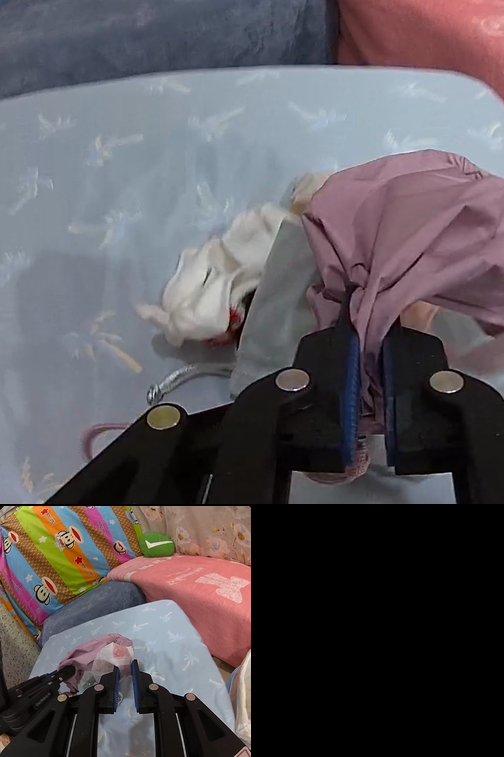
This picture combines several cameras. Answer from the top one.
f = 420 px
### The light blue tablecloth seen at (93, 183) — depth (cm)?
Its depth is about 31.1 centimetres.

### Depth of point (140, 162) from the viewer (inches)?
I'd estimate 12.7 inches.

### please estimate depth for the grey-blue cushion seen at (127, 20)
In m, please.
0.515 metres from the camera.

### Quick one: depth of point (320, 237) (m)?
That's 0.135 metres.

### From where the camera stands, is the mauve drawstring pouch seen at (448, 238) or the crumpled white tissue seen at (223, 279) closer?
the mauve drawstring pouch

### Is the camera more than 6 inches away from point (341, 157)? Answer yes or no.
yes

